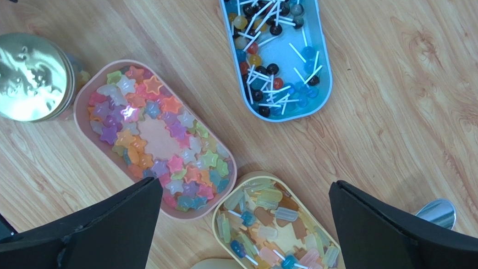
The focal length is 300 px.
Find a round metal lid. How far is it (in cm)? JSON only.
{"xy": [19, 70], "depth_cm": 27.5}
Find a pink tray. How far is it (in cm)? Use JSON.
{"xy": [153, 132], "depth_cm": 35.7}
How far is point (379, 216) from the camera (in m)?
0.093
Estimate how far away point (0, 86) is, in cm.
27.5
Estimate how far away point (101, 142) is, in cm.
33.4
